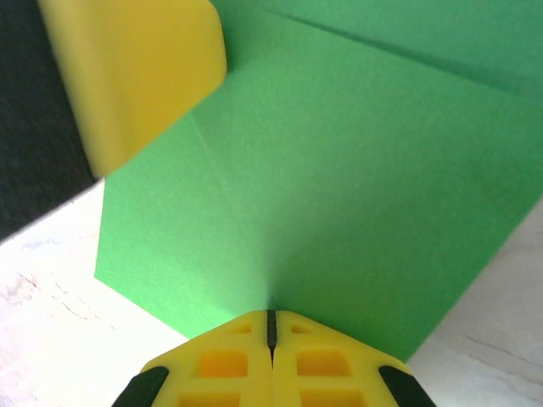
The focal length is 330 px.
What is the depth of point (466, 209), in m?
0.063
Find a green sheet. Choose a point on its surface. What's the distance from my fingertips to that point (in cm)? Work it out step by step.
Where the fingertips would meet: at (272, 330), depth: about 9.3 cm
Green sheet: at (345, 184), depth: about 7.2 cm
Forward = object depth - fingertip depth = 7.2 - 9.3 = -2.1 cm
Right of the fingertips: about 1.5 cm
Down from the fingertips: about -3.9 cm
Total distance = sqrt(forward^2 + right^2 + down^2) = sqrt((-2.1)^2 + 1.5^2 + (-3.9)^2) = 4.7 cm
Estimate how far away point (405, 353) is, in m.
0.078
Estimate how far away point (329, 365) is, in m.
0.072
